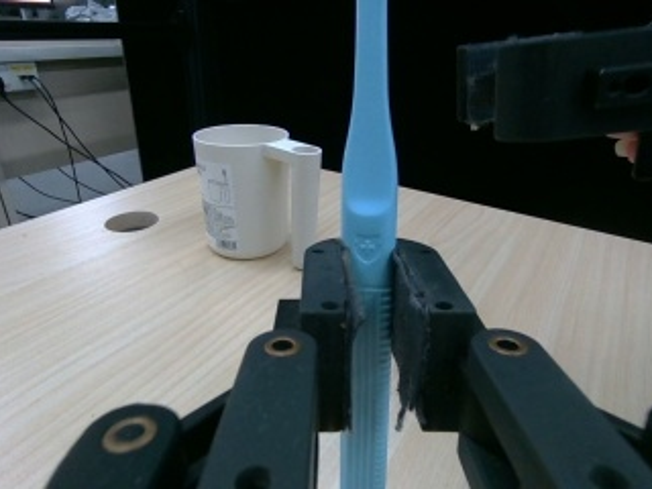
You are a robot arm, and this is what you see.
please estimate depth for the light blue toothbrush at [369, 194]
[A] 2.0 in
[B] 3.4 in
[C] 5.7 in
[B]

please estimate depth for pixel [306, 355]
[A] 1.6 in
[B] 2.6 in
[B]

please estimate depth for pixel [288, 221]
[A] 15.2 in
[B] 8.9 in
[A]

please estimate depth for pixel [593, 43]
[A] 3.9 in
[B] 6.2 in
[A]

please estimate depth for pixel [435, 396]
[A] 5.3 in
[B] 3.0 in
[B]

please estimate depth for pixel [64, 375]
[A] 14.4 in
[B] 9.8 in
[B]

